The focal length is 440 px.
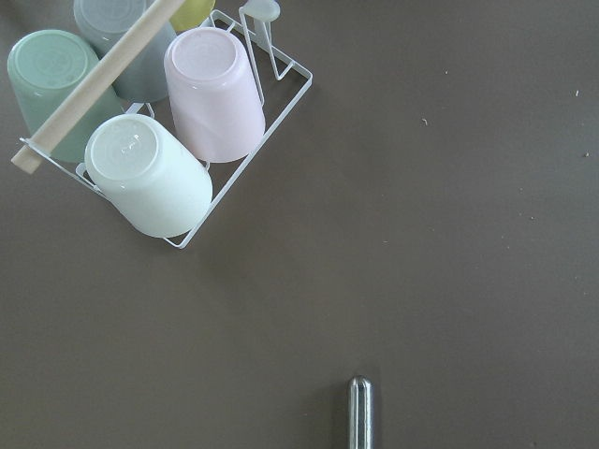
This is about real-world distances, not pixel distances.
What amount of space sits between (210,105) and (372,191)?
206 millimetres

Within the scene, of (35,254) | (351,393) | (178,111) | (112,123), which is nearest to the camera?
(112,123)

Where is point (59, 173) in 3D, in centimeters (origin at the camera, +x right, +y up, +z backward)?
(-24.5, 5.5, -44.3)

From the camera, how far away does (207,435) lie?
0.403 m

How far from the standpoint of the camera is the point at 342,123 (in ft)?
1.519

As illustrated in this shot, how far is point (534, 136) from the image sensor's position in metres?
0.467

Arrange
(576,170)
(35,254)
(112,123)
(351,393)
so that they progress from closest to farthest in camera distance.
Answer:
1. (112,123)
2. (351,393)
3. (35,254)
4. (576,170)

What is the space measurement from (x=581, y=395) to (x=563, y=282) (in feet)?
0.357

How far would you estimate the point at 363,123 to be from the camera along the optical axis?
0.464 meters

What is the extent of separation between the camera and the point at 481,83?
0.476 metres

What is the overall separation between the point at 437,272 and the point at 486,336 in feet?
0.252

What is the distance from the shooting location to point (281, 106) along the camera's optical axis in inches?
18.27

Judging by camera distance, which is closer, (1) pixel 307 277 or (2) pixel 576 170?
(1) pixel 307 277

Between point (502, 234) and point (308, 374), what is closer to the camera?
point (308, 374)

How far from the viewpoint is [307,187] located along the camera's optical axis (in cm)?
44.9

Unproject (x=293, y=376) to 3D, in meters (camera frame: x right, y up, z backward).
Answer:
(-0.006, -0.142, -0.415)

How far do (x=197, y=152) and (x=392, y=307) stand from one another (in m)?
0.236

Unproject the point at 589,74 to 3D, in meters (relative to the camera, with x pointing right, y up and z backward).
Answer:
(0.322, 0.170, -0.482)

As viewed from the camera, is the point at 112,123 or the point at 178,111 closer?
the point at 112,123

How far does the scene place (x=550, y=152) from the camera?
46.4 centimetres

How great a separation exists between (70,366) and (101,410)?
0.051 m

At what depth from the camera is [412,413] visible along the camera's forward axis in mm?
412

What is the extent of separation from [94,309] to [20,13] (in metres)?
0.337
